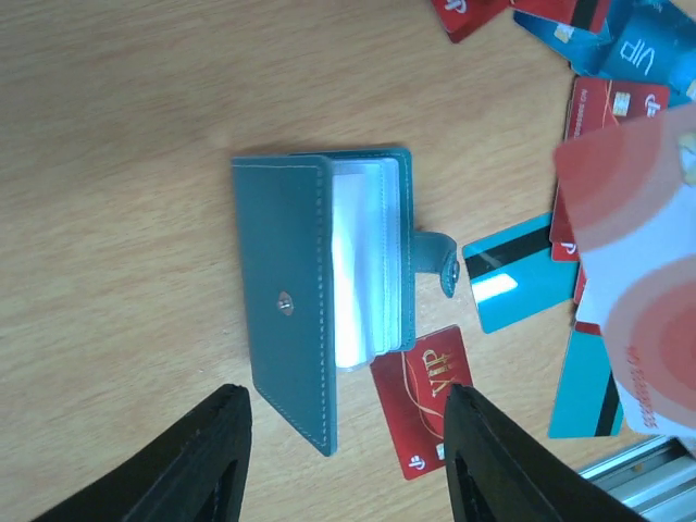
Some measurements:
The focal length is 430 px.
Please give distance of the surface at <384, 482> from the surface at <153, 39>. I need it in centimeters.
25.4 cm
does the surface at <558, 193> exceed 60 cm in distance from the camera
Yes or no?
No
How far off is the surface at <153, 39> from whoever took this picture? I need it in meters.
Roughly 0.175 m from the viewpoint.
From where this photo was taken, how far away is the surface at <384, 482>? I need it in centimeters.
24.7 cm, roughly.
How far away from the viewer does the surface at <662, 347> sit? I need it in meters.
0.103 m from the camera.
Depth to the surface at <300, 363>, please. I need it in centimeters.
I'd say 15.6 cm.
